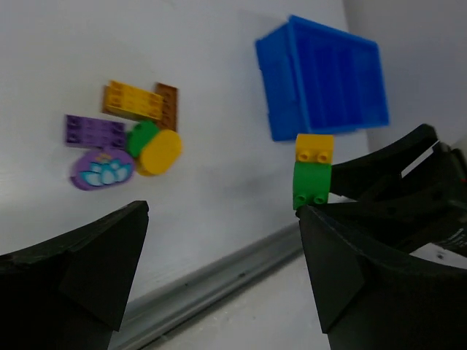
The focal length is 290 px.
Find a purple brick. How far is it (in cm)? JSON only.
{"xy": [95, 131], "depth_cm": 31.2}
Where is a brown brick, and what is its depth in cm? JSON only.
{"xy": [168, 106], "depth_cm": 38.4}
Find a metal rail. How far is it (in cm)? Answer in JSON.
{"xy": [219, 281], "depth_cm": 43.3}
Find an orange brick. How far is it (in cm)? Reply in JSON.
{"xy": [131, 100], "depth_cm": 32.9}
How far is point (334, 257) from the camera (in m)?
0.097
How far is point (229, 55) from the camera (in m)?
0.477
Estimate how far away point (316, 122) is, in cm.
54.4
